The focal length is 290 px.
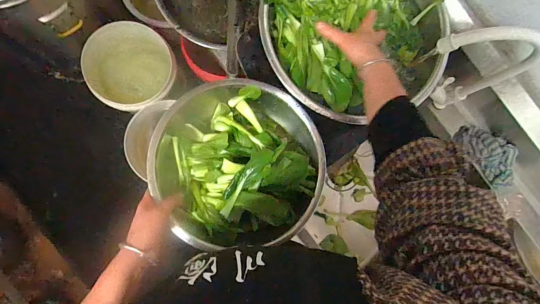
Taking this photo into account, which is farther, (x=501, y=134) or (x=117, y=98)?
(x=117, y=98)

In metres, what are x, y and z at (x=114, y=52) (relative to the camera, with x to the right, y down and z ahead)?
(-0.577, -0.370, 1.087)

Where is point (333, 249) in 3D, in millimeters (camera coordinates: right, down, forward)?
(181, 276, 832)

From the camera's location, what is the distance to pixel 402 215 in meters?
0.326

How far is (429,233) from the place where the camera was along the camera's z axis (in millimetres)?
287

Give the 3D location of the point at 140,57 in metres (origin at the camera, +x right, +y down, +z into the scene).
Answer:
(-0.501, -0.364, 1.130)

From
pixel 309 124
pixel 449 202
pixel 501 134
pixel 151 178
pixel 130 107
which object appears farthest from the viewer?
pixel 130 107

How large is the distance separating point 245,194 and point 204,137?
0.137m

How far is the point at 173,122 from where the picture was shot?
1.800 ft

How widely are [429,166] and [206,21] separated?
74.3 cm

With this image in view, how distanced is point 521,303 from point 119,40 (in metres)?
1.250

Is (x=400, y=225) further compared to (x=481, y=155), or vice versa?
(x=481, y=155)

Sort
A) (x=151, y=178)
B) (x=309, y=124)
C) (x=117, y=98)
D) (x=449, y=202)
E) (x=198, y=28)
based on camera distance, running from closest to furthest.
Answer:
(x=449, y=202), (x=151, y=178), (x=309, y=124), (x=198, y=28), (x=117, y=98)

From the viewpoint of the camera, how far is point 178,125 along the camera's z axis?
0.556 m

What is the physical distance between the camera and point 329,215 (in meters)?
0.846

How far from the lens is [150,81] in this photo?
1.182 metres

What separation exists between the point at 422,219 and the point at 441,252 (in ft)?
0.131

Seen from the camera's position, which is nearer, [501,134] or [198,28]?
[501,134]

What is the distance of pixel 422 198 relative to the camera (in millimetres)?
319

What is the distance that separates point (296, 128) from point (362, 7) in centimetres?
28.3

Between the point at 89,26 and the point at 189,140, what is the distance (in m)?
0.816

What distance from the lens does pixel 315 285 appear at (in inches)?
23.06

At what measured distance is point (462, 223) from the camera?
28.5 centimetres
